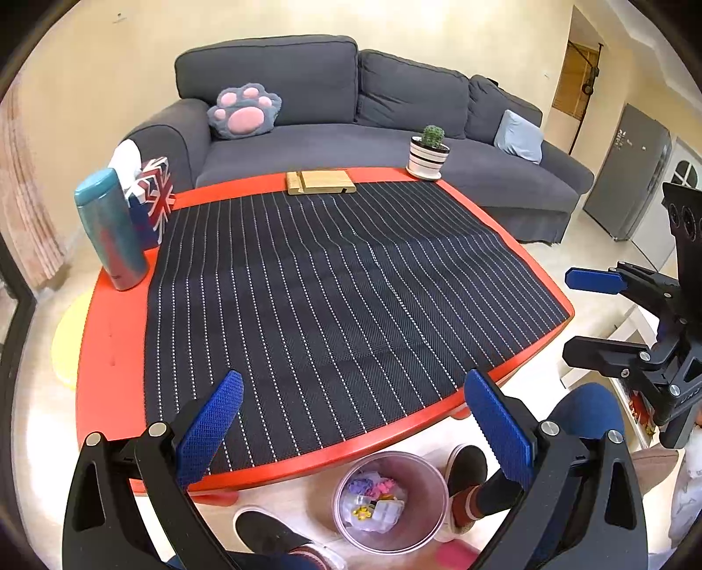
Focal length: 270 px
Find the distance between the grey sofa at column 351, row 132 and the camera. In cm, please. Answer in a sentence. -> The estimated depth of the grey sofa at column 351, row 132 from the camera is 94.1 centimeters.
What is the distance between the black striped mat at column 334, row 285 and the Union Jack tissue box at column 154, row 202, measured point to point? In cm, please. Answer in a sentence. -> The real-world distance between the black striped mat at column 334, row 285 and the Union Jack tissue box at column 154, row 202 is approximately 30.8 centimeters.
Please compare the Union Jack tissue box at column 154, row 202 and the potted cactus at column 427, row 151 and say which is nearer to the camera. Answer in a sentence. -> Of the Union Jack tissue box at column 154, row 202 and the potted cactus at column 427, row 151, the one in front from the camera's view is the Union Jack tissue box.
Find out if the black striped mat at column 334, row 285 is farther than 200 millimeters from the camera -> Yes
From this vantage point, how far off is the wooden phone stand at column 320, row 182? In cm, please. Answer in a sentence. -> The z-distance from the camera to the wooden phone stand at column 320, row 182 is 47.1 centimeters.
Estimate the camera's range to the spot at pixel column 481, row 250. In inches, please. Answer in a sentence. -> The estimated depth of the spot at pixel column 481, row 250 from the camera is 16.5 inches.
